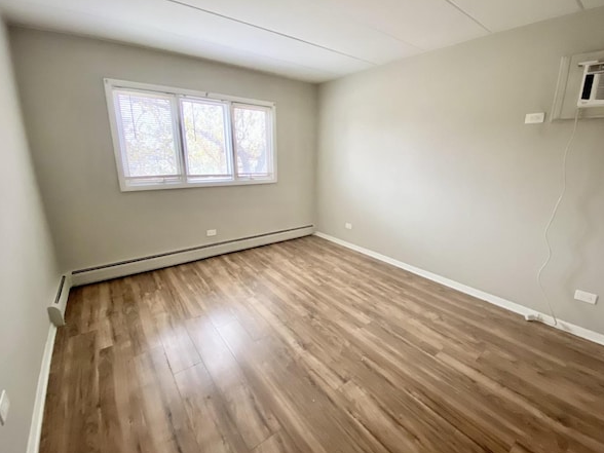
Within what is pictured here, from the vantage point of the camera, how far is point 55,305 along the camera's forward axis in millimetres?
2191

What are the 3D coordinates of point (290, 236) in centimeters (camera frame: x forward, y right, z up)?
(456, -20, -17)

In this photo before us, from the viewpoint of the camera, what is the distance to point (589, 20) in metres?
1.90

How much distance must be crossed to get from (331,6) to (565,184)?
236 cm

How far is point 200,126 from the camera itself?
133 inches

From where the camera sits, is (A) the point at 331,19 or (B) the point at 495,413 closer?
(B) the point at 495,413

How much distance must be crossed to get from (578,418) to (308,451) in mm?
1558

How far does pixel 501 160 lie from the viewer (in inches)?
96.5

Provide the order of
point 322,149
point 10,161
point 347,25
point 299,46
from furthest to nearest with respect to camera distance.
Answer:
point 322,149, point 299,46, point 347,25, point 10,161

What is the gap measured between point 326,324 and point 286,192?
8.30 ft

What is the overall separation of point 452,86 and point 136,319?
12.5 feet

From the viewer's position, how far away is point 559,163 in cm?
215

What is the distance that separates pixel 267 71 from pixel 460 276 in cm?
360

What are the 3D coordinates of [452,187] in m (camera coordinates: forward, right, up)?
(2.83, 1.64, 0.43)

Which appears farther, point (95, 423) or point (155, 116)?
point (155, 116)

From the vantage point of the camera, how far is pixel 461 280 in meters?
2.90

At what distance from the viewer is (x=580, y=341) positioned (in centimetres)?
214

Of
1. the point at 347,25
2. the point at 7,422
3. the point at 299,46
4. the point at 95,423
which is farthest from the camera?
the point at 299,46

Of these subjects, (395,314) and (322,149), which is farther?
(322,149)

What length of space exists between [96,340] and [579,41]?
4377 mm

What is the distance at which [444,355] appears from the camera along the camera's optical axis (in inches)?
77.0

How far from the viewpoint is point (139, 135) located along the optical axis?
9.75 feet

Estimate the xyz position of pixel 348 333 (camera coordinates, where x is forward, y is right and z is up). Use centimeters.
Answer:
(219, 39, -88)
